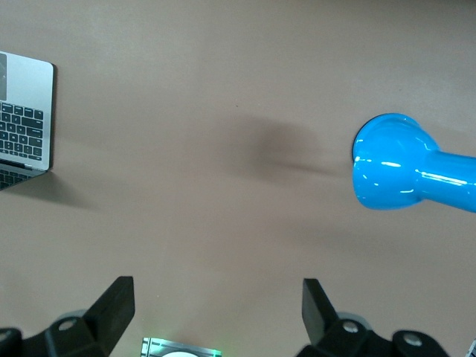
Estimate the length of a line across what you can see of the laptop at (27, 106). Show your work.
Physical size: about 22.8 cm
Edge pixels: (27, 57), (27, 179)
Size in the image = 179 - 57 = 122 px
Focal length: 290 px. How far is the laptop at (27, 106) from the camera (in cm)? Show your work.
Depth = focal length * physical size / size in the image = 290 * 22.8 / 122 = 54.2 cm
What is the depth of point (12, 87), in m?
0.543
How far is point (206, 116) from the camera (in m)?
0.560
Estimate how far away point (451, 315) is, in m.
0.666
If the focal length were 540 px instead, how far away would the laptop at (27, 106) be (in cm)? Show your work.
Depth = focal length * physical size / size in the image = 540 * 22.8 / 122 = 100.9 cm
